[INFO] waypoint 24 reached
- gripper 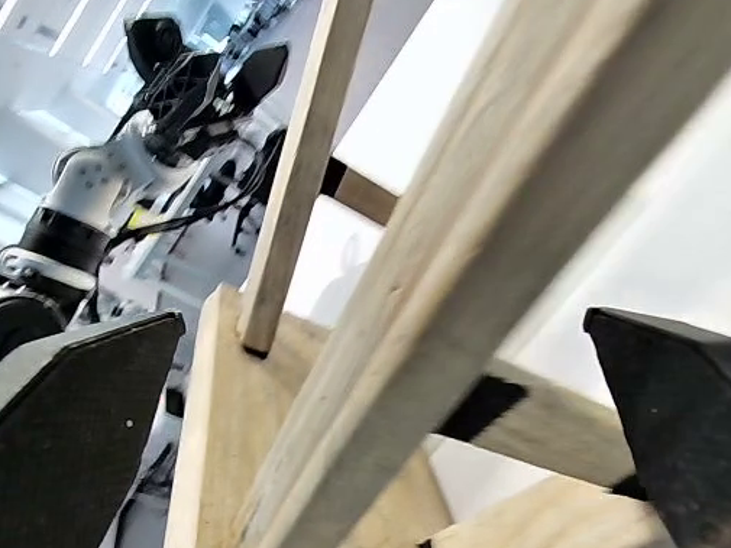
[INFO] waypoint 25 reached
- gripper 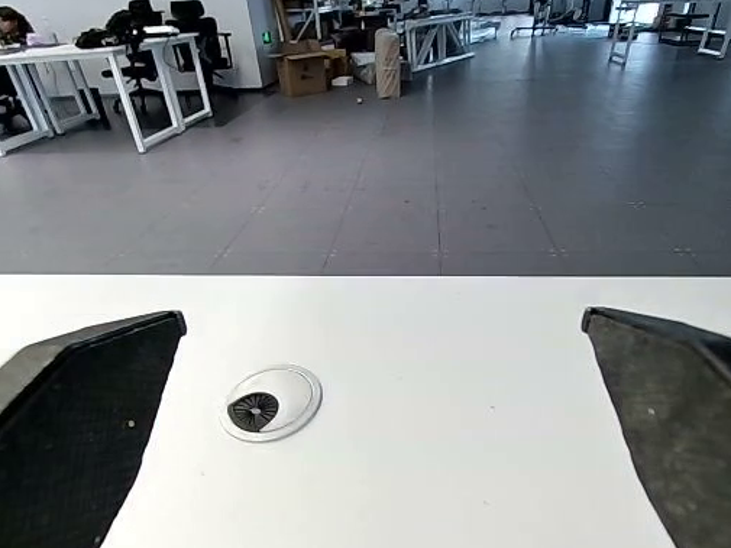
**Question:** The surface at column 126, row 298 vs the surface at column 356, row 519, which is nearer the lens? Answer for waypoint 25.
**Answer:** The surface at column 356, row 519.

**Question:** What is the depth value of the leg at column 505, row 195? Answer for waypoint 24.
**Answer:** About 0.065m.

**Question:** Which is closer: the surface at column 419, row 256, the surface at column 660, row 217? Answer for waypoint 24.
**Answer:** The surface at column 419, row 256.

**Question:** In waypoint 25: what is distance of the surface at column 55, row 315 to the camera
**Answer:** About 0.353m.

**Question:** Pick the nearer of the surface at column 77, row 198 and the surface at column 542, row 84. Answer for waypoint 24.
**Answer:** The surface at column 542, row 84.

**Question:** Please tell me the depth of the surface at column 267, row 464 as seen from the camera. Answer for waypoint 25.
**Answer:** About 0.225m.

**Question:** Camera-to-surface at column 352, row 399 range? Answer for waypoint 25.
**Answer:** About 0.256m.

